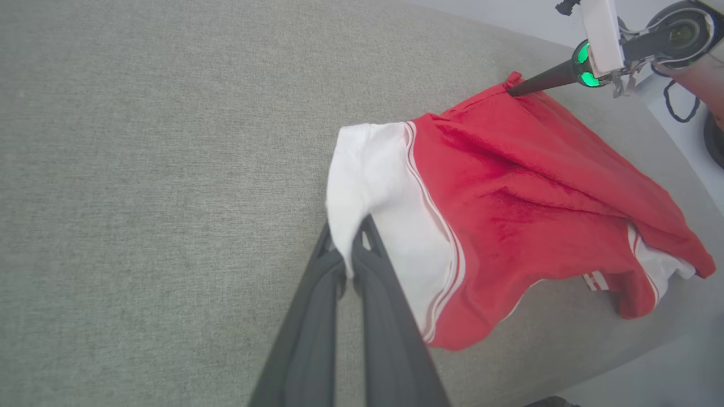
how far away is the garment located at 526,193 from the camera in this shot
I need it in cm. 25.6 cm
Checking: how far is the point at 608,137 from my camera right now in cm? 37.8 cm
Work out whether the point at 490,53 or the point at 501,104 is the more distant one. the point at 490,53
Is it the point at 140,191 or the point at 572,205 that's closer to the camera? the point at 140,191
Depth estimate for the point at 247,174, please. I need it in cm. 20.1 cm
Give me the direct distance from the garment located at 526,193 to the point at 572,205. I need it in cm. 5.5 cm
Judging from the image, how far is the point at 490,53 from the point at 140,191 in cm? 43.8 cm
